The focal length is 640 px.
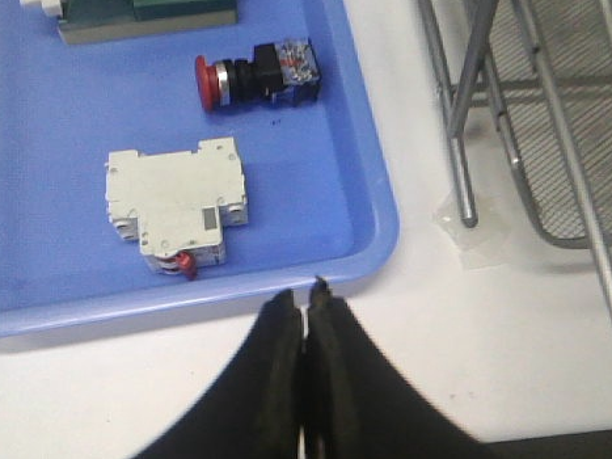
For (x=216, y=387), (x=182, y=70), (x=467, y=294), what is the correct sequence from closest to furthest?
(x=216, y=387) < (x=467, y=294) < (x=182, y=70)

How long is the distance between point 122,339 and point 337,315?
0.922 feet

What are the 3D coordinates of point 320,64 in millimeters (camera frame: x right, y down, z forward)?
(10, -110, 426)

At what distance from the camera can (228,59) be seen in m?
0.40

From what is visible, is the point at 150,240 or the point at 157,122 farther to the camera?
the point at 157,122

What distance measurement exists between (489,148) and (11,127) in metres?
0.31

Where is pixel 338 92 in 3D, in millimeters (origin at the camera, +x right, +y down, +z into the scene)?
(21, -87, 403)

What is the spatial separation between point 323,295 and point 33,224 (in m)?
0.31

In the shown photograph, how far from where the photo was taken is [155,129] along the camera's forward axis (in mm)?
413

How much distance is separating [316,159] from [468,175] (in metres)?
0.10

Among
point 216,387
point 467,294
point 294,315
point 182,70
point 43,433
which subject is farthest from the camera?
point 182,70

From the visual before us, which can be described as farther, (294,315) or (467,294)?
(467,294)

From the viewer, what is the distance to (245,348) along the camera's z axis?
0.332ft

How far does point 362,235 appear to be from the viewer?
14.84 inches

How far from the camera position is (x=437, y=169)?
0.41m

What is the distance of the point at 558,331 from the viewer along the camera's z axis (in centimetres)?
37.9

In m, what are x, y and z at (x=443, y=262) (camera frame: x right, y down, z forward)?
(0.083, 0.020, 0.391)

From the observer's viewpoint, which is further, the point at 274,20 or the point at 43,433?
the point at 274,20

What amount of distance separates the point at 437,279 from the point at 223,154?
0.482 feet

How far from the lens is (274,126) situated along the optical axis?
41.6 cm

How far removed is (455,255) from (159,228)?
0.580 ft

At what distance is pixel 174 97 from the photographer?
1.384 ft

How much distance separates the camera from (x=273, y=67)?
397 mm
